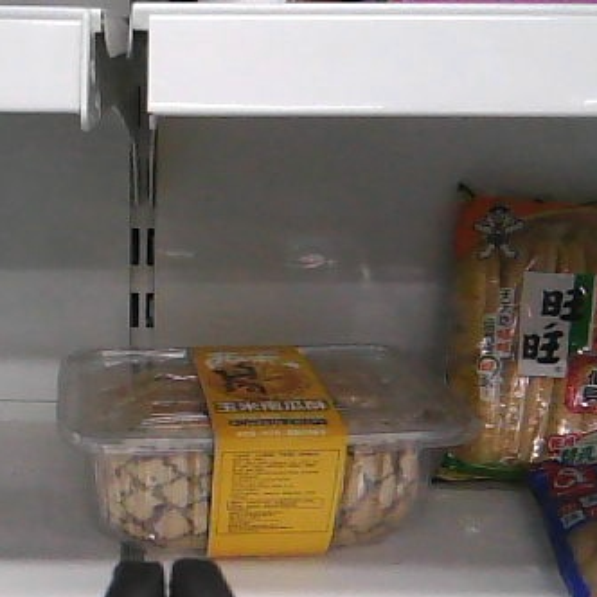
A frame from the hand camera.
Question: Before the grasp: does the yellow label @ 279,427 fit within a 42 millimetres grip aperture?
Answer: no

Question: what depth is the yellow label @ 279,427 at
Answer: 488 millimetres or so.

